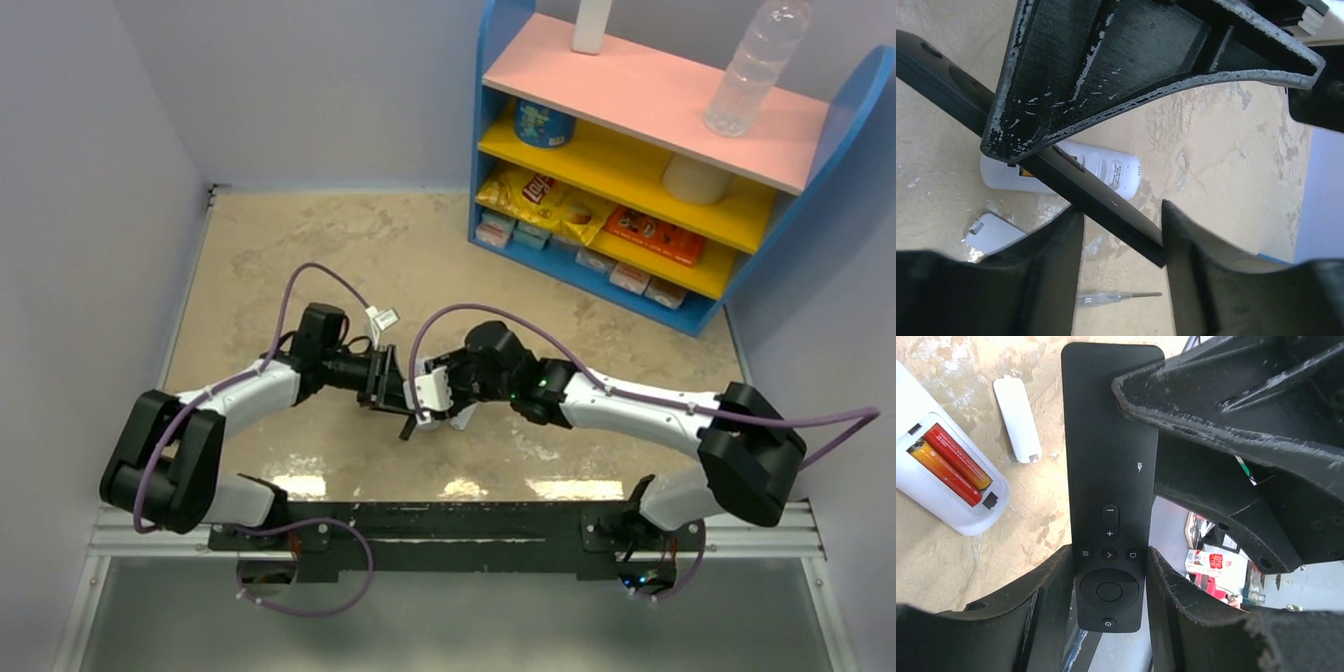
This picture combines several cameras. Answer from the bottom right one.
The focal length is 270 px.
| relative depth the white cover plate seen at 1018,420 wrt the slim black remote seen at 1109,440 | 3.6 in. |
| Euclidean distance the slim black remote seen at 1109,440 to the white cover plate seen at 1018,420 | 4.9 in. |
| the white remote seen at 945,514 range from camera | 6.1 in. |
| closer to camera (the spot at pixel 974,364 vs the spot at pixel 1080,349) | The spot at pixel 1080,349. |
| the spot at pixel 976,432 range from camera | 7.0 in. |
